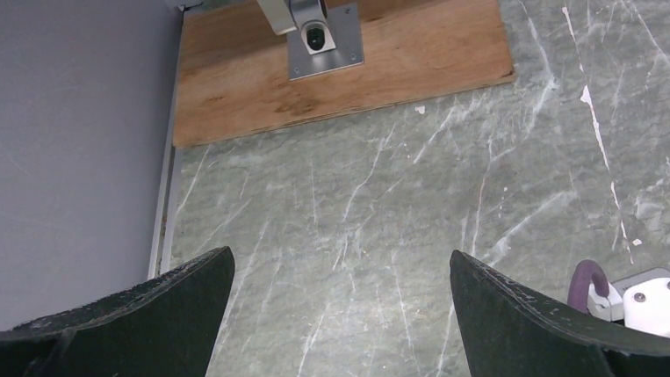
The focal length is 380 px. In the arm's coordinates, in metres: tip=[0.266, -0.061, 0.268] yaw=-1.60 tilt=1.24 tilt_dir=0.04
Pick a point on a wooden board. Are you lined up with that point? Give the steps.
Wooden board: at (437, 54)
Spot straight below the gripper: (401, 315)
Error right in the picture ≈ 0.055 m
Error up in the picture ≈ 0.300 m
Picture right, in the arm's axes = (cos(yaw), sin(yaw)) = (cos(-1.60), sin(-1.60)) = (-0.029, -1.000)
Picture up, in the arm's axes = (-sin(yaw), cos(yaw)) = (1.000, -0.029)
Move = error right × picture right + error up × picture up = 0.055 × (-0.029, -1.000) + 0.300 × (1.000, -0.029) = (0.298, -0.064) m
New position = tip + move = (0.266, -0.061) + (0.298, -0.064) = (0.564, -0.125) m
Length of the move = √(0.298² + (-0.064)²) = 0.305 m
Lined up (within 0.02 m)? 0.305 ≥ 0.02, so no
